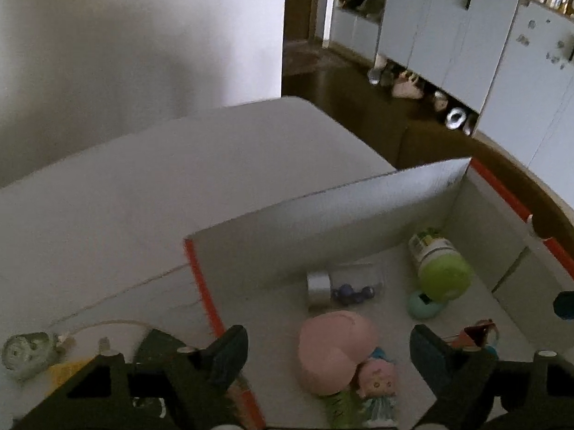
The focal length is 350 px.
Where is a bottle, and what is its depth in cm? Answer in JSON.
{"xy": [445, 272], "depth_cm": 28.4}
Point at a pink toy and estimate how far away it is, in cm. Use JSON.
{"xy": [339, 340], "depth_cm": 25.2}
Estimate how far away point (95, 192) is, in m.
0.360
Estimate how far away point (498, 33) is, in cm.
131.1
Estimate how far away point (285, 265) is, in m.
0.302
